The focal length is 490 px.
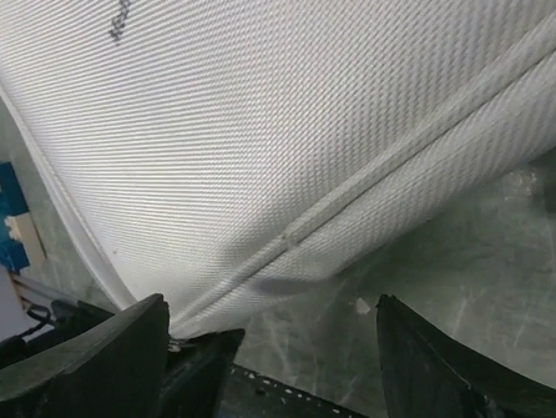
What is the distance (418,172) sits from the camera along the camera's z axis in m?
0.114

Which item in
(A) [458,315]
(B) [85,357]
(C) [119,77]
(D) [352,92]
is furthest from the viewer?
(A) [458,315]

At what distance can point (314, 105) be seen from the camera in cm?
12.0

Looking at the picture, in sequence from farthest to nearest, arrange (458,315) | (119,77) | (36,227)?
1. (36,227)
2. (458,315)
3. (119,77)

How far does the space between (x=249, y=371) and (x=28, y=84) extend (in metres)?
0.236

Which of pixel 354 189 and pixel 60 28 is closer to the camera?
pixel 354 189

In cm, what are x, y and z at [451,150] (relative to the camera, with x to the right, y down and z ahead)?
(3.9, -1.3, 10.9)

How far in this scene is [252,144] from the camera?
0.445 ft

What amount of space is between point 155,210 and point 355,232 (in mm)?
74

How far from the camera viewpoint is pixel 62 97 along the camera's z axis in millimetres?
188

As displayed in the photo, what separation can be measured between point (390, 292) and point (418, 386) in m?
0.135

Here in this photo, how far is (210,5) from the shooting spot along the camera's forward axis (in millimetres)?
131

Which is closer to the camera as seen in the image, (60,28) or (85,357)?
(85,357)

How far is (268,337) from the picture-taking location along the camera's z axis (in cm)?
31.6

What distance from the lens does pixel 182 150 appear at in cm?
15.4

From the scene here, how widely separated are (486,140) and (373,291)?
0.466ft

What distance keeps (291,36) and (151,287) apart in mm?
111

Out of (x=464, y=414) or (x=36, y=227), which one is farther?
(x=36, y=227)

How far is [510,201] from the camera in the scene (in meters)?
0.174

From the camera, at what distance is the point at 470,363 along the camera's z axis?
87 millimetres

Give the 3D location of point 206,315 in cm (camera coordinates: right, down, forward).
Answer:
(-2.5, 3.8, 17.2)

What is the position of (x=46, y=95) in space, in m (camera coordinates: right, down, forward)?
(-0.090, -0.044, 0.196)

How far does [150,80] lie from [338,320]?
163 mm
